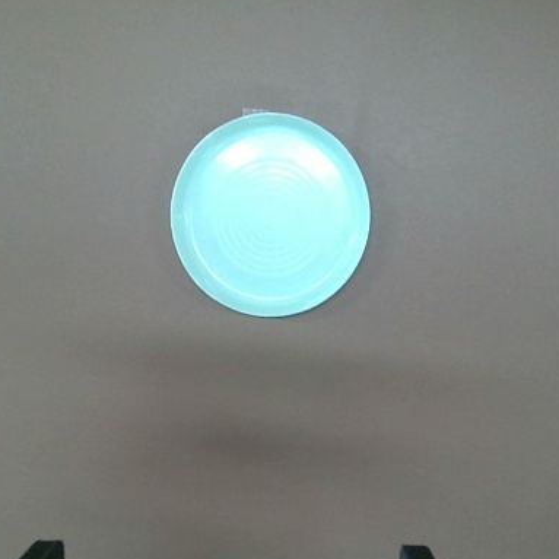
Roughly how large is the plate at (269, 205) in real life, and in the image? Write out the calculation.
True size ≈ 18.6 cm
Edges: (270, 113), (270, 315)
Apparent size = 315 - 113 = 202 px
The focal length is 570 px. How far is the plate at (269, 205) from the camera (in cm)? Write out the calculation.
Depth = focal length · true size / apparent size = 570 · 18.6 / 202 = 52.5 cm
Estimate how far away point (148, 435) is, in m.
0.58
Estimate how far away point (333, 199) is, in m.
0.53
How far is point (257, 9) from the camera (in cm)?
50.3
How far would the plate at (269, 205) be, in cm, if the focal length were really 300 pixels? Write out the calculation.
Depth = focal length · true size / apparent size = 300 · 18.6 / 202 = 27.6 cm
